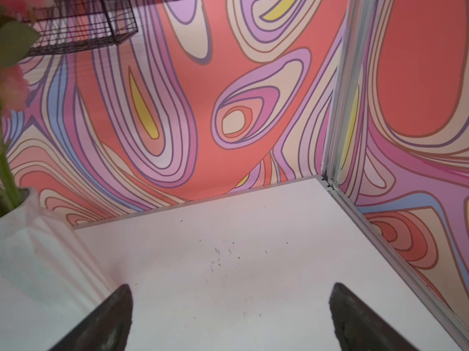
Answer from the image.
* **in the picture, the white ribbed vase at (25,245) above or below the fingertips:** above
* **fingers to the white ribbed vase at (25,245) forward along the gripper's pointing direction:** 5 inches
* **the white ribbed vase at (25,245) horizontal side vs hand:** left
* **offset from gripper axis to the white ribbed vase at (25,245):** left: 9 inches, then down: 3 inches
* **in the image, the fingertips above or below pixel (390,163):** below
